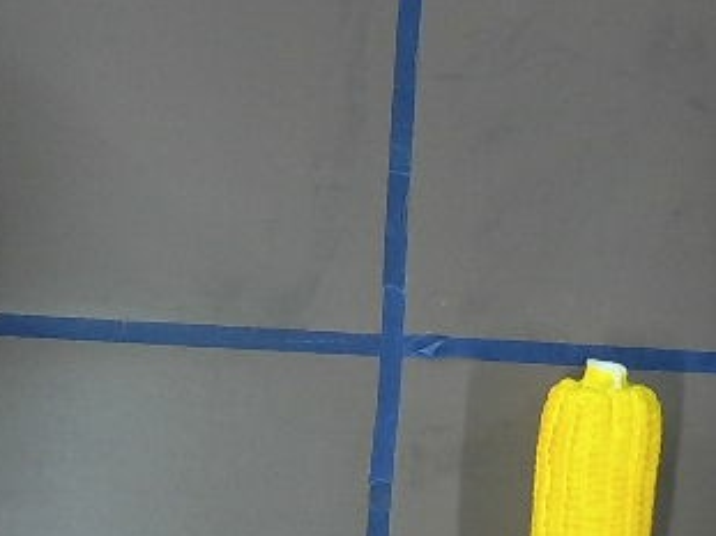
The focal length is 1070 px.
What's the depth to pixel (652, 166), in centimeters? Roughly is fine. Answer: 47 centimetres.
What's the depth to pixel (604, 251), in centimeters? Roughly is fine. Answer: 47 centimetres.
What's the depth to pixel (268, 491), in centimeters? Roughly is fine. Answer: 47 centimetres.
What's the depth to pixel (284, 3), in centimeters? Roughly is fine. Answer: 46 centimetres.
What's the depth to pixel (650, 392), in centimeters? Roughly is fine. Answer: 44 centimetres.
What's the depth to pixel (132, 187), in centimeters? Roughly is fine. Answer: 46 centimetres.
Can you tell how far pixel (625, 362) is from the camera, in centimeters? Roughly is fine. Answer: 47 centimetres.
